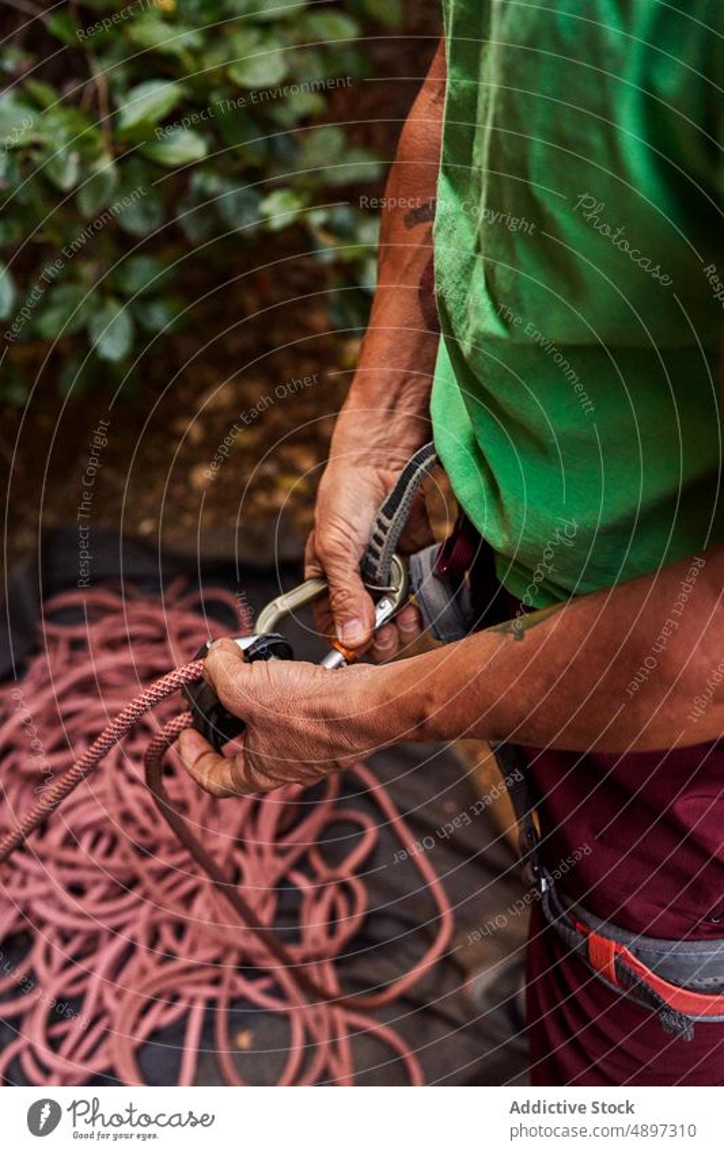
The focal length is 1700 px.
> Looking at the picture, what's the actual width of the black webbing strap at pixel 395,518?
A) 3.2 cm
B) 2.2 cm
B) 2.2 cm
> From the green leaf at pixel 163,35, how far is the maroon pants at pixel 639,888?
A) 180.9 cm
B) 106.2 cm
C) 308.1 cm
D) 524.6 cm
B) 106.2 cm
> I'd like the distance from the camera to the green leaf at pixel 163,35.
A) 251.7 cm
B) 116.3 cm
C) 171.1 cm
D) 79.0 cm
C) 171.1 cm
